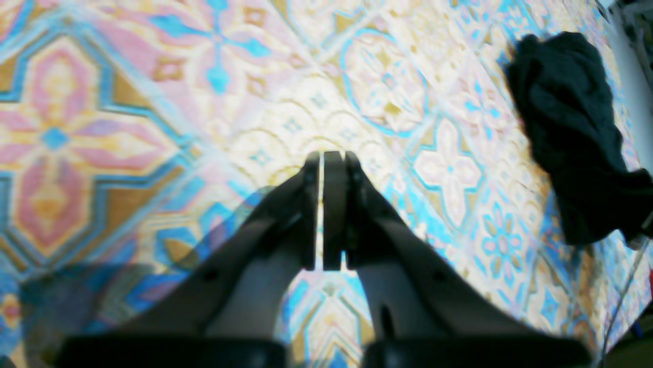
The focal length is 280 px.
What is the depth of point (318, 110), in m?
0.178
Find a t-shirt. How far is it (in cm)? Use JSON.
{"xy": [566, 128], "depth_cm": 30.1}
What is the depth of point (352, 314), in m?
0.164
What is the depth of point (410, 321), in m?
0.064
